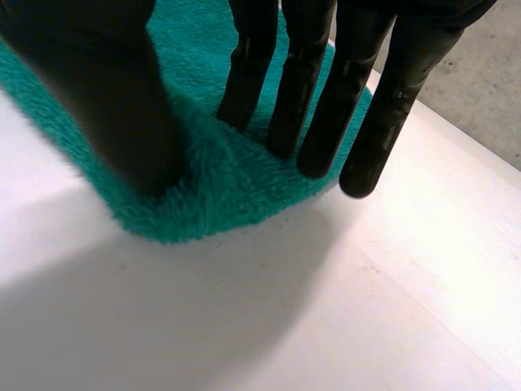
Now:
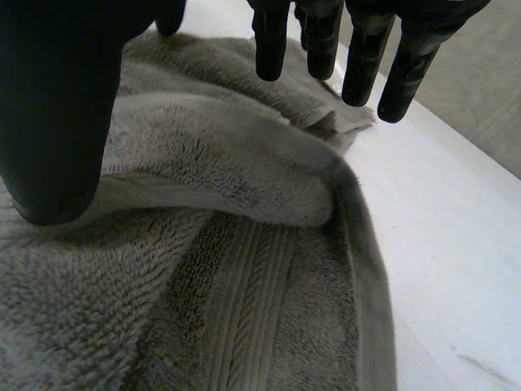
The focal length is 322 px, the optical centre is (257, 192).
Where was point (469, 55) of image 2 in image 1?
out of view
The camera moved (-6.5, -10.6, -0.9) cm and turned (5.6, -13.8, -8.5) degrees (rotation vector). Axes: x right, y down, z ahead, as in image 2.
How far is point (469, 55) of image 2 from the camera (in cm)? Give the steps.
Match in image 1: out of view, so can't triangulate
Depth by eye ≈ 62.3 cm
